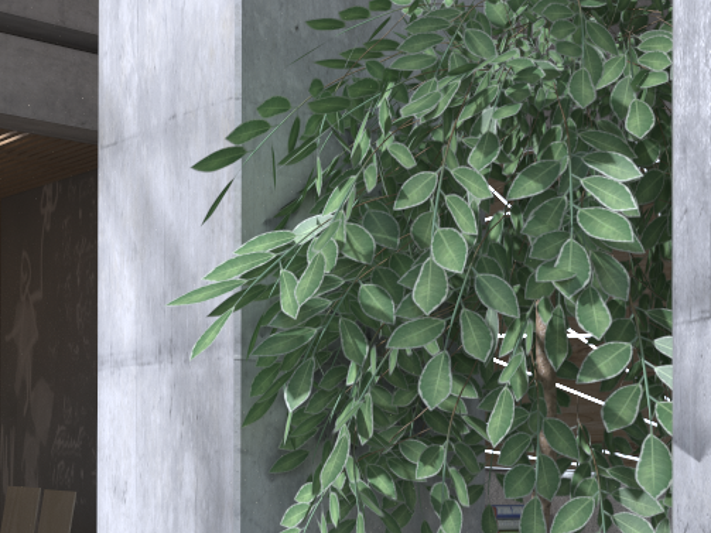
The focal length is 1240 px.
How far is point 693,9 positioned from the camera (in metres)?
1.20

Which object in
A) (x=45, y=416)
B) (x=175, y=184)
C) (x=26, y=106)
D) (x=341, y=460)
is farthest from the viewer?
(x=45, y=416)

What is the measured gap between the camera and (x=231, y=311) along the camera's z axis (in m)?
1.43

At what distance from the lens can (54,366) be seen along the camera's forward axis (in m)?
8.93

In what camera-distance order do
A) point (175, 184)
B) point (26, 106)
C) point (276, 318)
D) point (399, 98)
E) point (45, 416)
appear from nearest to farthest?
point (276, 318) < point (399, 98) < point (175, 184) < point (26, 106) < point (45, 416)

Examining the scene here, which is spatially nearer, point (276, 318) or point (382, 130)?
point (276, 318)

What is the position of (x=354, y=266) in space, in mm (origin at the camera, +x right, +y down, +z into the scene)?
(-1, 1, 1528)

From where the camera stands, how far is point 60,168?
8.61m

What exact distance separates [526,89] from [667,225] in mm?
248

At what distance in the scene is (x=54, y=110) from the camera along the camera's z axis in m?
7.35

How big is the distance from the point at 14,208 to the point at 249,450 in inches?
324

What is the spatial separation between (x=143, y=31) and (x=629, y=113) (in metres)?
0.93

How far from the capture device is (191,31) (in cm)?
191

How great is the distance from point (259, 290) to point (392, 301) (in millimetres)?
192

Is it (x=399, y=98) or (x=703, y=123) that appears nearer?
(x=703, y=123)

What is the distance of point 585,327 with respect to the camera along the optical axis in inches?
49.0

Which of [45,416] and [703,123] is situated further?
[45,416]

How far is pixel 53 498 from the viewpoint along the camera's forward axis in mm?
6652

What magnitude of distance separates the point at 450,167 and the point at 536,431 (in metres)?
0.30

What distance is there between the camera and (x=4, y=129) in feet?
24.8

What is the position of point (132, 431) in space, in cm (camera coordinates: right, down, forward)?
(-35, 26, 196)

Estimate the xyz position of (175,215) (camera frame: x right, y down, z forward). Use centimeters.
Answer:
(-27, -7, 190)

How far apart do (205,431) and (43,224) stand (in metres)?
7.70
